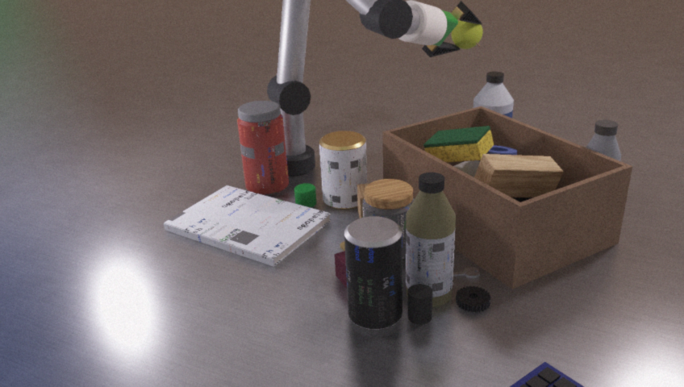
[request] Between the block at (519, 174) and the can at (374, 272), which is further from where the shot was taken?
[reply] The block.
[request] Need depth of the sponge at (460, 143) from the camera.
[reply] ~93.0 cm.
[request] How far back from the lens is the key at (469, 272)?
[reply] ~83.5 cm.
